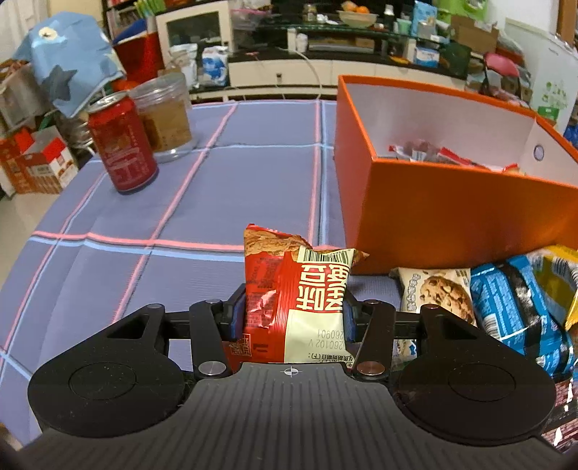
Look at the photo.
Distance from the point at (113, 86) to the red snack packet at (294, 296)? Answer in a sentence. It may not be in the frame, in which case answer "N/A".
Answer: The real-world distance between the red snack packet at (294, 296) and the point at (113, 86) is approximately 140.1 centimetres.
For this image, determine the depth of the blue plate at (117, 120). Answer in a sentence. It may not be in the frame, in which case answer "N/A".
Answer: N/A
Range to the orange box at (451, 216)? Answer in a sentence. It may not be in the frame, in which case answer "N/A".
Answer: From the viewpoint of this photo, the orange box at (451, 216) is 14.8 centimetres away.
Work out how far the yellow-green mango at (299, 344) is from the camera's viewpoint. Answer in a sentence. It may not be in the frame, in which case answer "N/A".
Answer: N/A
